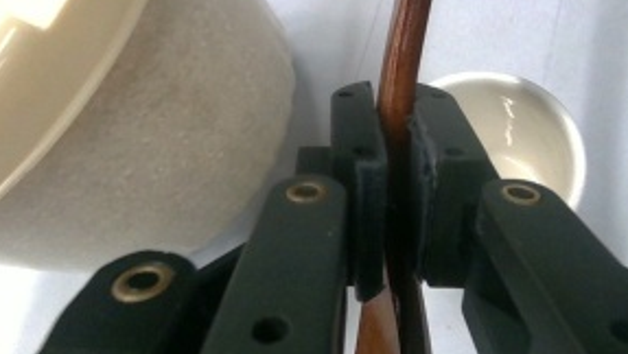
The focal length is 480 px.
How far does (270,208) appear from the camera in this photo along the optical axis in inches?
3.10

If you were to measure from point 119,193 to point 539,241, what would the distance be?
14.2 centimetres

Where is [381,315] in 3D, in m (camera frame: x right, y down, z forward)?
(0.014, 0.028, 0.096)

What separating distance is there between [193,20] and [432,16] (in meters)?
0.132

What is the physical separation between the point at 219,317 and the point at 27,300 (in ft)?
0.971

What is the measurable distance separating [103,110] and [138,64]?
0.056 feet

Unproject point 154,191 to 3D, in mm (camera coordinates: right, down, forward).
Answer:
(-58, 5, 180)

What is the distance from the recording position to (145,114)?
6.14 inches

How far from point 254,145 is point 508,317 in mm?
152

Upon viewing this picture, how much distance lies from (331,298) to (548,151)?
4.40 inches

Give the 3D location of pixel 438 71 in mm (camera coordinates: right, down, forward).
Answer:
(61, -52, 228)

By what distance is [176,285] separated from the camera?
0.067m

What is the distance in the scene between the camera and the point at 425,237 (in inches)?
3.54

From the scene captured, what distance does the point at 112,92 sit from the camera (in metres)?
0.142

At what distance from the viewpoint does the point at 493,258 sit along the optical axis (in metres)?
0.073

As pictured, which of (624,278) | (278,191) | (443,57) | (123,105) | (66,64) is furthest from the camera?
(443,57)

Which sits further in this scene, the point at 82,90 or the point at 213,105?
the point at 213,105

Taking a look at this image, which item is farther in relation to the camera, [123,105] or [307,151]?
[123,105]

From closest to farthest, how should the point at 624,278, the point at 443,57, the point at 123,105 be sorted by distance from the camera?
the point at 624,278 < the point at 123,105 < the point at 443,57

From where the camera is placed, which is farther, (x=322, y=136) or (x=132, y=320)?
(x=322, y=136)

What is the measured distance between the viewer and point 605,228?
17.7 centimetres

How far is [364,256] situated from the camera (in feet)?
0.296

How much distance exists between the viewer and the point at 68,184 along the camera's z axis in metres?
0.153
